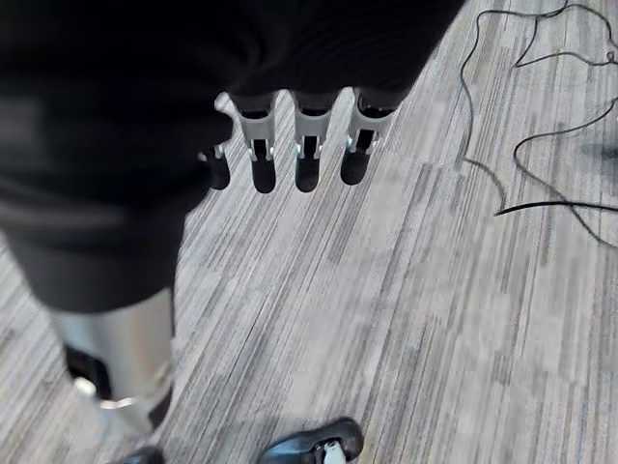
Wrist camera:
the point at column 177, row 205 distance from lens: 6 cm.
range the point at column 177, row 205 to the point at column 390, row 49: 5 cm.
nearer the camera, the point at column 351, row 307 or the point at column 390, row 49: The point at column 390, row 49.
viewer distance to the point at column 416, row 350: 51 cm.
sensor-to-point at column 270, row 378 distance: 49 cm.
the point at column 212, row 409 distance from viewpoint: 48 cm.
